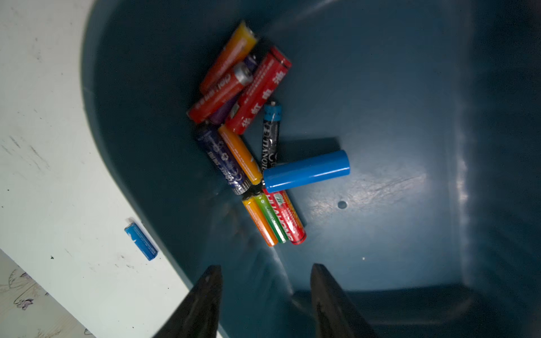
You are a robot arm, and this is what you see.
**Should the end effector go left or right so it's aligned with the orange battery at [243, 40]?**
Left

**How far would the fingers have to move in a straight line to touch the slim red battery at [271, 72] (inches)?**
3.8 in

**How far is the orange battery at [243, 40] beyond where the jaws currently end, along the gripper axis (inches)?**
1.7 in

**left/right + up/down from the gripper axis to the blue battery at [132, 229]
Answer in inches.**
Left by 5.6 in / down by 2.2 in

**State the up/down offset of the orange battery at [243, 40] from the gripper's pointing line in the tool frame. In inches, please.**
Up by 3.8 in

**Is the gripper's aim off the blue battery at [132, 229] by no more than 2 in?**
Nope

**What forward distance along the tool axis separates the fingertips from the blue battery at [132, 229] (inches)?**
3.4 in

